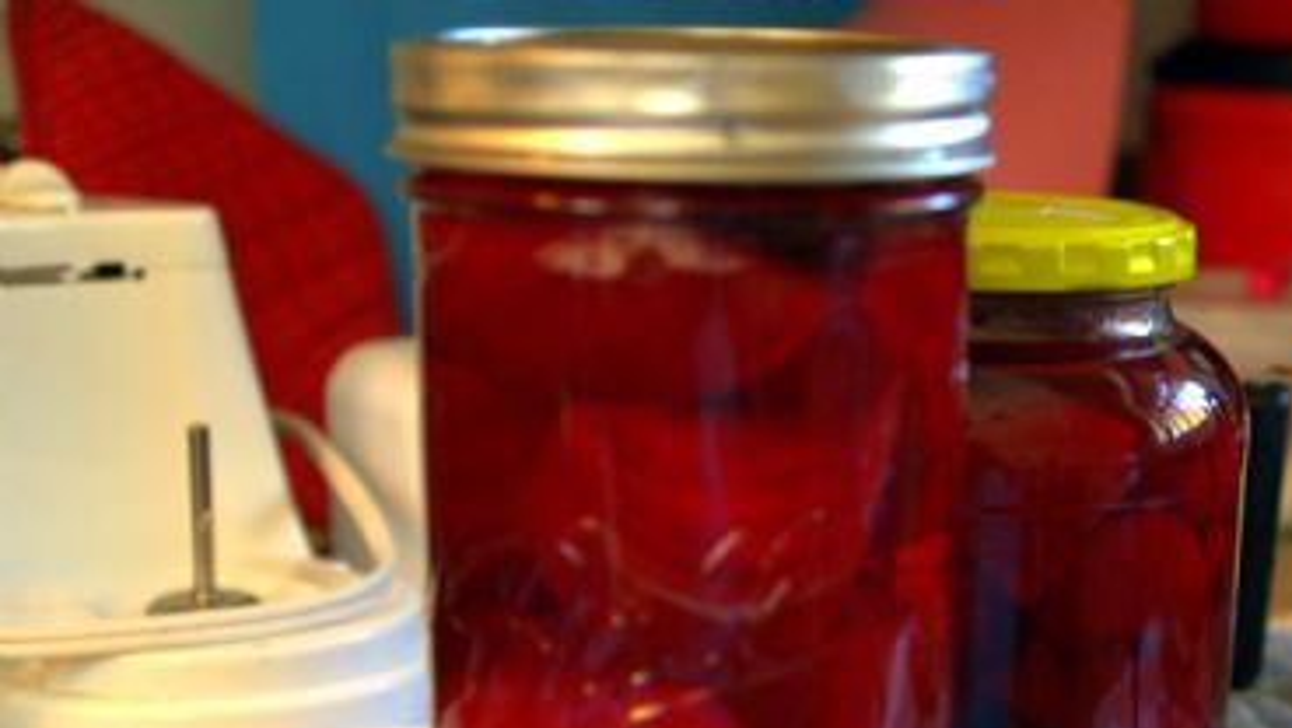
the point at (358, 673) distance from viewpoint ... 80.6 centimeters
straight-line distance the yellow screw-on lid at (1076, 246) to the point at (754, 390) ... 12.9 centimeters
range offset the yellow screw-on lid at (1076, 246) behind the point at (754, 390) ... 10.6 centimeters
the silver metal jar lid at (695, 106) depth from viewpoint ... 51.6 centimeters
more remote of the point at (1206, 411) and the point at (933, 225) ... the point at (1206, 411)
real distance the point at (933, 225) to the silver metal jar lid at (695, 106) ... 5.6 centimeters
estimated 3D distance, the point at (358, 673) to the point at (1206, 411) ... 24.9 centimeters
